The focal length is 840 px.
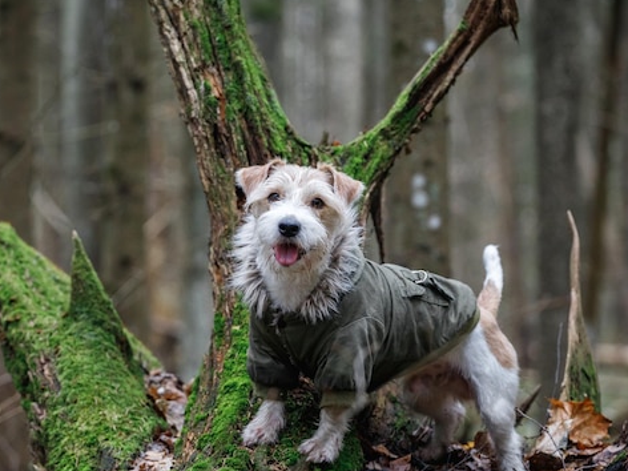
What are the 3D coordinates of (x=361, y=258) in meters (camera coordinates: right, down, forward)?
(0.25, 0.12, 4.42)

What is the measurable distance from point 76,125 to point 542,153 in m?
9.44

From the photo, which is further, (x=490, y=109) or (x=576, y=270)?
(x=490, y=109)

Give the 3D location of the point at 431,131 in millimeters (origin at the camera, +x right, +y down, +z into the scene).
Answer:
(1034, -918, 7435)

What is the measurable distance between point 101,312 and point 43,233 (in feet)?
42.6

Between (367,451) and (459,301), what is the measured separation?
3.19 feet

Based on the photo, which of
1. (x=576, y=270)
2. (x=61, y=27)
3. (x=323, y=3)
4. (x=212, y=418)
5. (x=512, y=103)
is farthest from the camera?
(x=512, y=103)

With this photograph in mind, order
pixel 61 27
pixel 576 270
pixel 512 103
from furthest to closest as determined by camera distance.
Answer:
1. pixel 512 103
2. pixel 61 27
3. pixel 576 270

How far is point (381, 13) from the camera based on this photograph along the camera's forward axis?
14541 millimetres

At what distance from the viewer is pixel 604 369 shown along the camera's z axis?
1818 centimetres

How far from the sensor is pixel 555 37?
29.4ft

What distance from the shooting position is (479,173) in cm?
2666

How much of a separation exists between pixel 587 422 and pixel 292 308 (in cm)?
211

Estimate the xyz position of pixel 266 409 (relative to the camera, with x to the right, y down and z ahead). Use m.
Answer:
(-0.24, 0.90, 4.30)

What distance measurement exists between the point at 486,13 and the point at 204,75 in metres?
1.82

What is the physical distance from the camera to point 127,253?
994 centimetres

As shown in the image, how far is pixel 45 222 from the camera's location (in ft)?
53.9

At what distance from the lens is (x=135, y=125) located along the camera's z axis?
9910 millimetres

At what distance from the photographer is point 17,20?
8866 millimetres

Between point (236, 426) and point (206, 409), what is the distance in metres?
0.32

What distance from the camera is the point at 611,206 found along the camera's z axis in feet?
86.6

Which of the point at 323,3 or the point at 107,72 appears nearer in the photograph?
the point at 107,72

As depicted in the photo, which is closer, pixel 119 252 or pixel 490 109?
pixel 119 252
